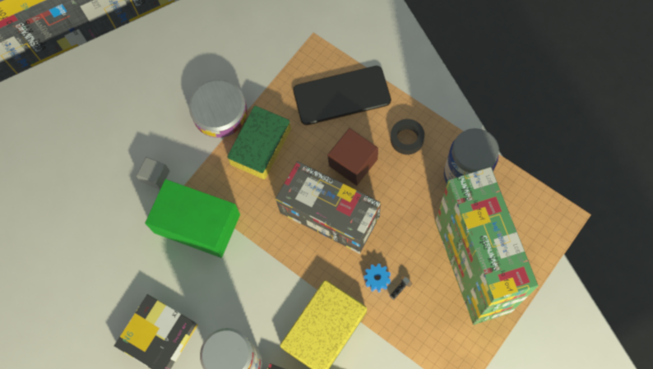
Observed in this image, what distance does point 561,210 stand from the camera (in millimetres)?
1192

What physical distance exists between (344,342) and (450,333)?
152mm

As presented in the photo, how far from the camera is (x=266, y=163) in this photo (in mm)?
1198

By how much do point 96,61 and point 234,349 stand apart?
21.56 inches

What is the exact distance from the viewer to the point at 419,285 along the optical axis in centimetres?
116.6

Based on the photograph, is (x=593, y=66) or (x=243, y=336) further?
(x=593, y=66)

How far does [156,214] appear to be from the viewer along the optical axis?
3.792 feet

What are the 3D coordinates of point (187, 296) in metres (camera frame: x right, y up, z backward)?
(-0.200, -0.160, -1.175)

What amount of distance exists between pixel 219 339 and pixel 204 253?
7.57 inches

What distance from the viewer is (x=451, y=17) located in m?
2.221

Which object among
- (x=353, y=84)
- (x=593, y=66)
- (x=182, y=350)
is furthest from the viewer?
(x=593, y=66)

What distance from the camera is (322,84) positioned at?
1.263 m

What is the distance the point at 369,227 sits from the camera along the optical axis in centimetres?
114.4

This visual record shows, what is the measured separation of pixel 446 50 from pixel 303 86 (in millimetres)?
1016

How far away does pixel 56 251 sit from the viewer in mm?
1204

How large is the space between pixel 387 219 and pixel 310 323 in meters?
0.194

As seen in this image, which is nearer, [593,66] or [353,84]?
[353,84]

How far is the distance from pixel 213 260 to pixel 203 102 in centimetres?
23.8

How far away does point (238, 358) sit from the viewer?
3.356ft

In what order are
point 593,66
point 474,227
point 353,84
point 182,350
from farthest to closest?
point 593,66 → point 353,84 → point 182,350 → point 474,227

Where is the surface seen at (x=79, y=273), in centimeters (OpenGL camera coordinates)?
(-35.9, -12.9, -119.2)

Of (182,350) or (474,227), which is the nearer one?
(474,227)

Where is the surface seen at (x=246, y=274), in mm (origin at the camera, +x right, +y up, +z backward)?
(-116, -129, -1181)
